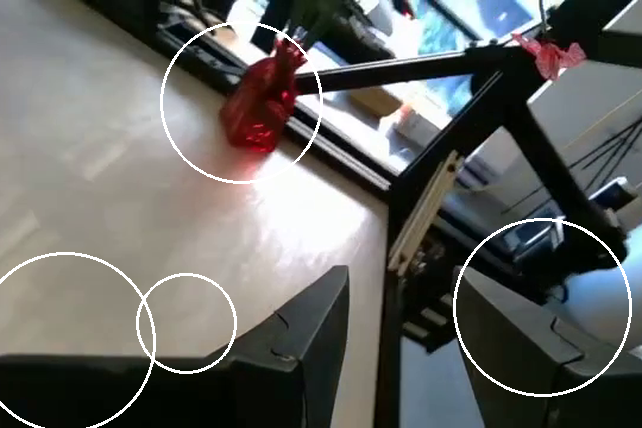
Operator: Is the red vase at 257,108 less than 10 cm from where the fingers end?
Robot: no
